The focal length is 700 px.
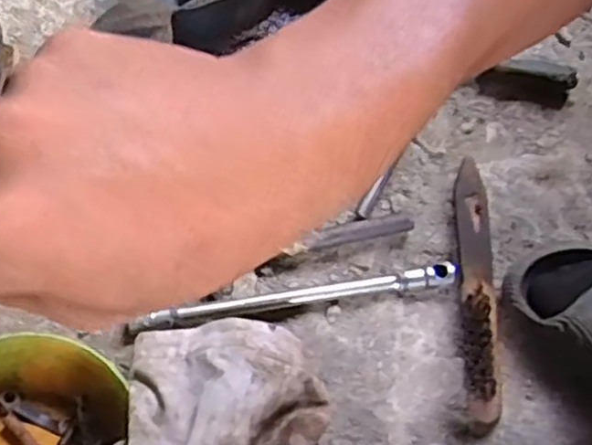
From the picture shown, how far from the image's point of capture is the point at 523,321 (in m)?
0.644

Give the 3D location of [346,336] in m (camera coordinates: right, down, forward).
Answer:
(0.047, 0.105, 0.662)

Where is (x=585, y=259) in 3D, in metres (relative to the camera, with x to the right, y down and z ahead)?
(0.257, 0.032, 0.637)

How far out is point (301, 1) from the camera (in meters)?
0.731

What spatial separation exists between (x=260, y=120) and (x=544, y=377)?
53.9 centimetres

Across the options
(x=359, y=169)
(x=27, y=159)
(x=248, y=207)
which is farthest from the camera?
(x=359, y=169)

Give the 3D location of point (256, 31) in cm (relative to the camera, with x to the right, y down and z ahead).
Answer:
(-4.3, -20.7, 73.9)

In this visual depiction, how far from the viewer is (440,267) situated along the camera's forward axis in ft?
2.170

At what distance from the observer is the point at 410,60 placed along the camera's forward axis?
21.9 cm

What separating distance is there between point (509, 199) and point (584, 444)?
224 millimetres

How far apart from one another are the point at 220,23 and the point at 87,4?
156mm

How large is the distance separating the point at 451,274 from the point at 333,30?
18.66 inches

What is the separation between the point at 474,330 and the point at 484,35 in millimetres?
422

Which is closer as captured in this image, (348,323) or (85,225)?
(85,225)

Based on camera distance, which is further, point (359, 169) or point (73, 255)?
point (359, 169)

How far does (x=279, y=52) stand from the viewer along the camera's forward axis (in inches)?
8.22

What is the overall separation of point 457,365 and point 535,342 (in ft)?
0.239

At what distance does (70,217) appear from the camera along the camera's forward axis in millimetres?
168

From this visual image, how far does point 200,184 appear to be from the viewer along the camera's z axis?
0.181m

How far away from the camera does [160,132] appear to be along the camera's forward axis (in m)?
0.182

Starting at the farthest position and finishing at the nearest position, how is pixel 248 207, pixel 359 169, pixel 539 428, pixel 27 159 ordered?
pixel 539 428, pixel 359 169, pixel 248 207, pixel 27 159

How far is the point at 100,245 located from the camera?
172 mm

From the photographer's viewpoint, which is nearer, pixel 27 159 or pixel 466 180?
pixel 27 159
